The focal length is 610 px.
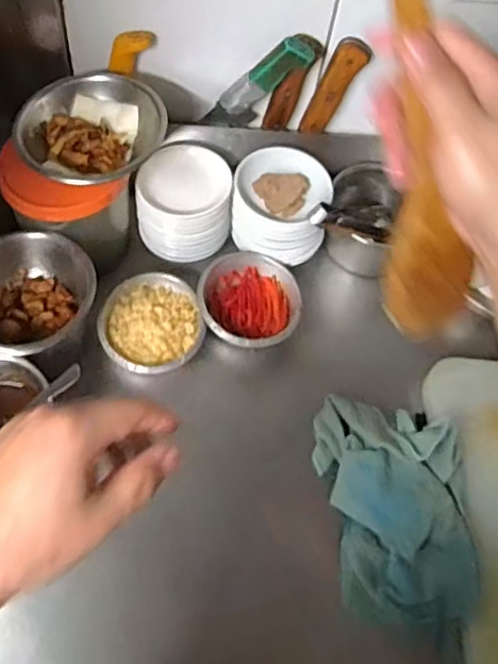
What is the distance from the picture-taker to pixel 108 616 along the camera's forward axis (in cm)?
58.8

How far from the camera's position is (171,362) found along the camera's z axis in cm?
67.1

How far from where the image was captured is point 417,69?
0.324 m

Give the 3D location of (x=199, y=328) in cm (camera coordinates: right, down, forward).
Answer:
(-5.7, -1.2, 68.6)

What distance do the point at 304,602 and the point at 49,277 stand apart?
388mm

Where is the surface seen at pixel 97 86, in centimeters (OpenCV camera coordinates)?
(-16.4, -26.5, 60.6)

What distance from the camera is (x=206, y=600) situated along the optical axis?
1.962 feet

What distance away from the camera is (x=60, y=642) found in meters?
0.579

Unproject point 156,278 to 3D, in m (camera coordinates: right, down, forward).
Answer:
(-0.109, -0.069, 0.712)

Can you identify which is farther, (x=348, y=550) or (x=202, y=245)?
(x=202, y=245)

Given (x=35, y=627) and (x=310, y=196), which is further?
(x=310, y=196)

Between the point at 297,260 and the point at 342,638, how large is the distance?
0.376 metres

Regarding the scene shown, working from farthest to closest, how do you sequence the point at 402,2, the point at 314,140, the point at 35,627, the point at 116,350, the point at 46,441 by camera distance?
1. the point at 314,140
2. the point at 116,350
3. the point at 35,627
4. the point at 46,441
5. the point at 402,2

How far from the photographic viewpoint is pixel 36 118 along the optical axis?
0.598 metres

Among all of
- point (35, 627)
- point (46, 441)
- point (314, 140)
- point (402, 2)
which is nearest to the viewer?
point (402, 2)

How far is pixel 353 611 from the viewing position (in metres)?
0.606

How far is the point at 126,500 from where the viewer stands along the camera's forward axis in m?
0.370

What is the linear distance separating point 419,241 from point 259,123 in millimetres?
415

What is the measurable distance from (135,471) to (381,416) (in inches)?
14.04

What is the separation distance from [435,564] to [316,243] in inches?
13.52

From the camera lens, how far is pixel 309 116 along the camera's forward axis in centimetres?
71.9

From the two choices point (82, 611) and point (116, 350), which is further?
point (116, 350)

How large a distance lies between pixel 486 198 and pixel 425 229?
0.236 feet
